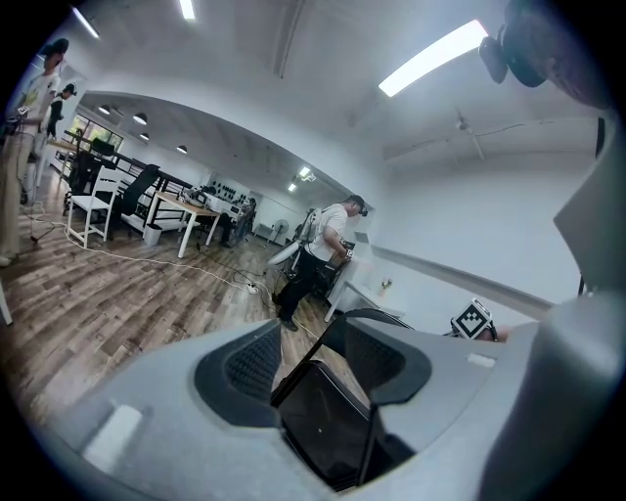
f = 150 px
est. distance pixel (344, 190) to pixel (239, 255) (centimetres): 284.6
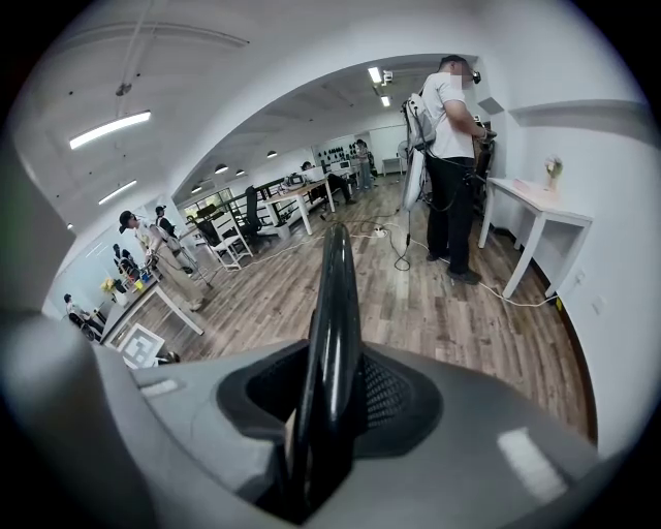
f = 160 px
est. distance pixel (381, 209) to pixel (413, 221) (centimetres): 89.3
